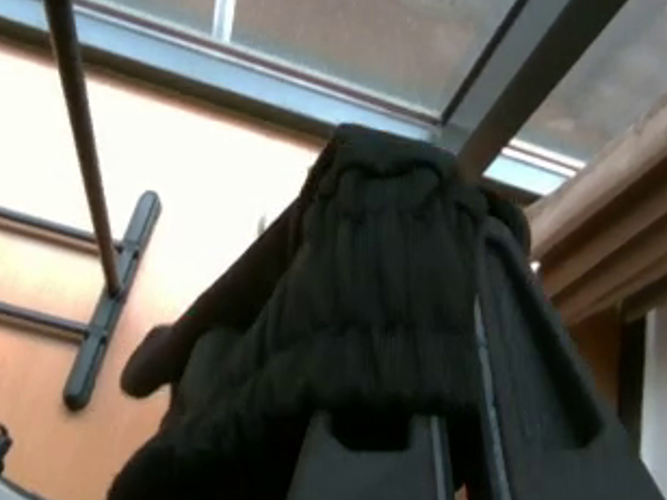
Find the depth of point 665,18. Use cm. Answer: 102.1 cm
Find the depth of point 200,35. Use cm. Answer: 131.2 cm
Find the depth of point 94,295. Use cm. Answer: 115.2 cm
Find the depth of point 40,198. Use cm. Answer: 119.1 cm
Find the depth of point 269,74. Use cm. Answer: 132.5 cm
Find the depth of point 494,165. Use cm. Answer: 135.4 cm
